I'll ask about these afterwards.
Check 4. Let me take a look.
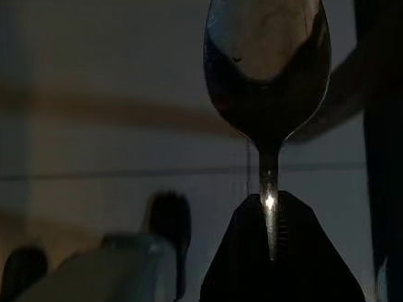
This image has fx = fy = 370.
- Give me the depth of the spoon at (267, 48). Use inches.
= 4.2
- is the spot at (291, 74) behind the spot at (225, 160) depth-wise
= no
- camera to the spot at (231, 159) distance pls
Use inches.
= 25.9
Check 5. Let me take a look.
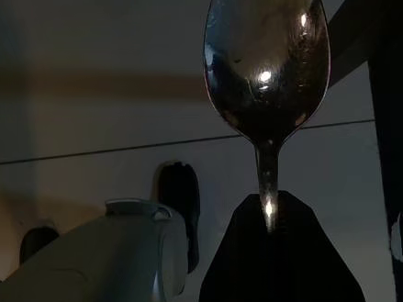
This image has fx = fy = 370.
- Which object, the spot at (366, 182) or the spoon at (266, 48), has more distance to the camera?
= spot at (366, 182)
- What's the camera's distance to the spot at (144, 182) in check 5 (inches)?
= 25.9
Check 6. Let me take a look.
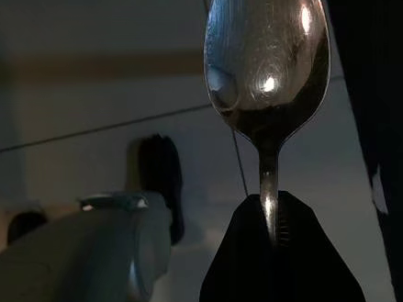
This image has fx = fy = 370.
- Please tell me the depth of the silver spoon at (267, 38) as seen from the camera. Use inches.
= 4.4
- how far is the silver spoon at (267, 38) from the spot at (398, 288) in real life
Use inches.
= 25.5
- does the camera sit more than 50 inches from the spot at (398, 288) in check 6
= no
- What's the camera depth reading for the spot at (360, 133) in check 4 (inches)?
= 25.7
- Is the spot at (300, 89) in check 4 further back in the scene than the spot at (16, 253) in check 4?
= no
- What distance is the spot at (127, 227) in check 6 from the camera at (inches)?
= 10.3
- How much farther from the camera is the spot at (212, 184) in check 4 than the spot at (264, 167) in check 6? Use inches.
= 21.2
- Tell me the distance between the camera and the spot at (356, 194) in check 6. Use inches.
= 24.8
